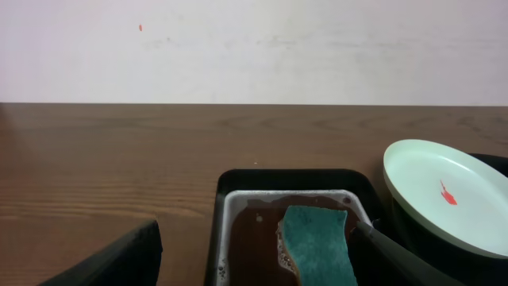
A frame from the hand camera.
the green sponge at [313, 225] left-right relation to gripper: right
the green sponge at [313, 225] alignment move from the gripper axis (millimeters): 60 right / 123 down
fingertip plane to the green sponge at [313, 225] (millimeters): 134
